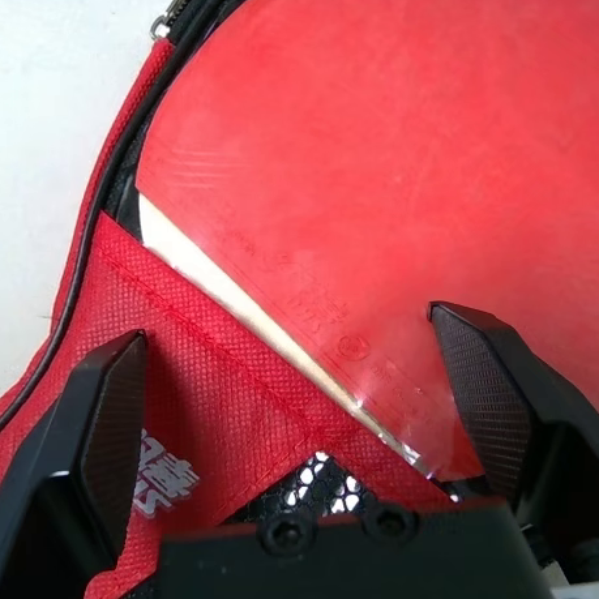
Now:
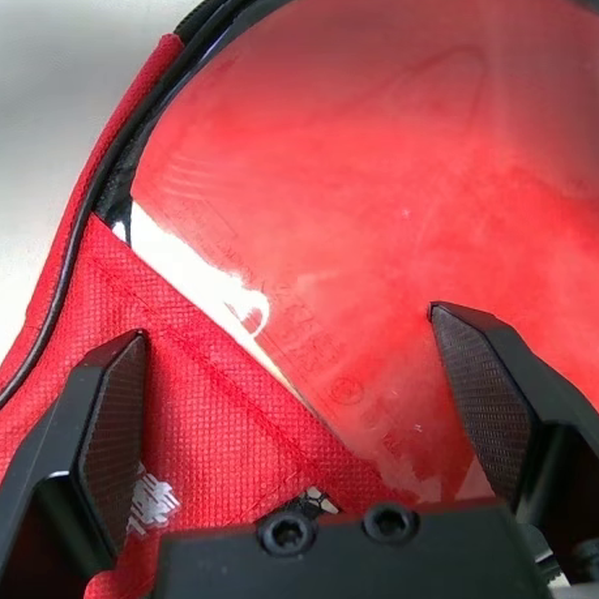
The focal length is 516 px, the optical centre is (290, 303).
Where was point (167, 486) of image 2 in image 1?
[187, 463]
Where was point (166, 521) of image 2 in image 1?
[189, 494]
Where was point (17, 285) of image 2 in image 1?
[49, 289]
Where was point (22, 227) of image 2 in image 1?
[52, 237]
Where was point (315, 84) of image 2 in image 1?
[307, 72]
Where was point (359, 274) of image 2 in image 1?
[364, 249]
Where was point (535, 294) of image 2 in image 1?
[551, 251]
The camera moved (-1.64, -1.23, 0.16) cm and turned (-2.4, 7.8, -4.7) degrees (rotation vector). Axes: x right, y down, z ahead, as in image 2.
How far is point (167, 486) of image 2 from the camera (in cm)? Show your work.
In image 1: (187, 463)
Lens distortion: small
With the camera's turn undone = (187, 463) rotated by (2.4, -7.8, 4.7) degrees = (101, 433)
Shift in x = 101 - 167 = -66 px
Pixels from centre = 101 - 290 = -189 px
Depth = (focal length * move right - pixels from centre * move ahead) / shift = (516 * (-1.64) - (-189) * 0.16) / (-66) = (-846.24 - (-30.24)) / (-66) = -816 / (-66) = 12.4 cm
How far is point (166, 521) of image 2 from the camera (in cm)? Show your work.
In image 1: (189, 494)
Lens distortion: small
With the camera's turn undone = (189, 494) rotated by (2.4, -7.8, 4.7) degrees = (101, 465)
Shift in x = 101 - 166 = -65 px
Pixels from centre = 101 - 290 = -189 px
Depth = (focal length * move right - pixels from centre * move ahead) / shift = (516 * (-1.64) - (-189) * 0.16) / (-65) = (-846.24 - (-30.24)) / (-65) = -816 / (-65) = 12.6 cm
